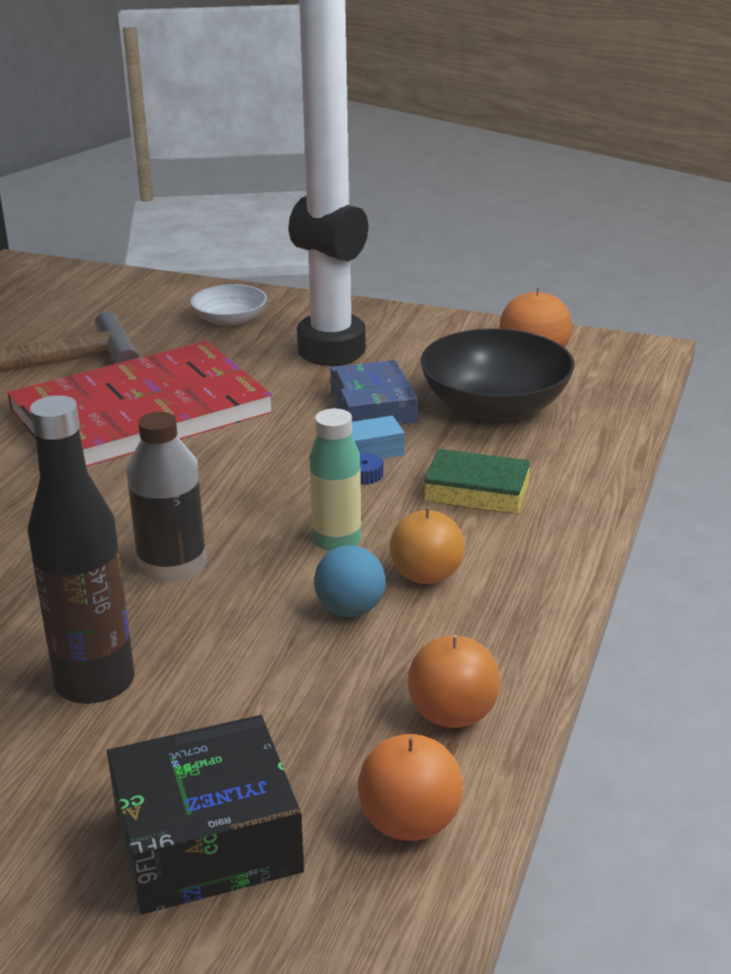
<question>How far into the scene is the block near (379, 437), counting from the camera? Roughly is fine. Spell it out.</question>
<answer>forty-nine inches</answer>
<question>What's the straight distance from the bottle near (165, 502) over to the point at (144, 964)? Roughly is fine. Spell it out.</question>
<answer>fifteen inches</answer>
<question>The box near (374, 391) — depth? Roughly is fine. Spell it out.</question>
<answer>fifty-two inches</answer>
<question>depth from camera for the point at (144, 964)
Roughly is fine. Spell it out.</question>
<answer>thirty inches</answer>
<question>Depth reading at the ball near (349, 581)? Roughly is fine. Spell it out.</question>
<answer>forty inches</answer>
<question>I'm wondering how far the block near (379, 437) is from the ball near (349, 581). Roughly is fine. Spell it out.</question>
<answer>ten inches</answer>
<question>Please report the distance between the lens and the bottle near (165, 502). Roughly is fine. Spell it out.</question>
<answer>forty-two inches</answer>
<question>How far does the box near (374, 391) sit from the point at (125, 371)? Roughly is fine. Spell it out.</question>
<answer>eleven inches</answer>
